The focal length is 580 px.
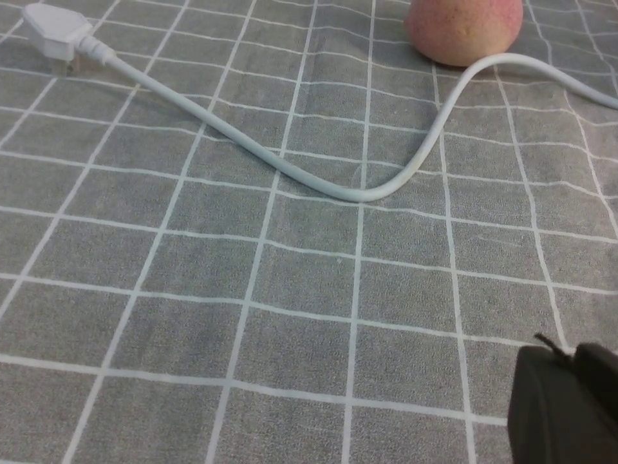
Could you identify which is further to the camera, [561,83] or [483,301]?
[561,83]

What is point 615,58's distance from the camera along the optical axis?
18.02 inches

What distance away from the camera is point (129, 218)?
0.255 meters

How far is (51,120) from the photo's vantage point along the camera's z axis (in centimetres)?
29.2

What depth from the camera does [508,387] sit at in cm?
22.8

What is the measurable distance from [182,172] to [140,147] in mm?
26

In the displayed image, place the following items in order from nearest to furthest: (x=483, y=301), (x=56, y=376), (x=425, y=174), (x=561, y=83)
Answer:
(x=56, y=376), (x=483, y=301), (x=425, y=174), (x=561, y=83)

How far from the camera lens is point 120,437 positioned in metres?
0.186

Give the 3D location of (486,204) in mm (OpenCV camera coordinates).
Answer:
(97, -15, 313)

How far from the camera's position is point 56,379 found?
0.196 meters

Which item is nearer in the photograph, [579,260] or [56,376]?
[56,376]

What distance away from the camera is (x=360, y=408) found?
0.209 metres

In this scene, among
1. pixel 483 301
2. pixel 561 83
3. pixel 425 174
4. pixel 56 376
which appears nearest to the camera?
pixel 56 376

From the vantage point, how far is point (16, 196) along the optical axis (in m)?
0.252

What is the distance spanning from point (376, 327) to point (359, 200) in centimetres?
7.7

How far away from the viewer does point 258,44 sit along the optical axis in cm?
39.0

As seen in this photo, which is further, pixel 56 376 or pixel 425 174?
pixel 425 174

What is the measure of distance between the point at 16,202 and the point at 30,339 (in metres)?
0.072

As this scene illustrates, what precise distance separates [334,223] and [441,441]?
11.3cm

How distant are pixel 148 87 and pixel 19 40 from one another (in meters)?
0.080

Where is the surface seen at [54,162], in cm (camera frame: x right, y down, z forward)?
(-11.5, -3.1, 27.1)

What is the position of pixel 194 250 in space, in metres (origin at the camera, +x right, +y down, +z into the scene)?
(-0.049, 0.008, 0.249)

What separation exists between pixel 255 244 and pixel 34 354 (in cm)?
9.6
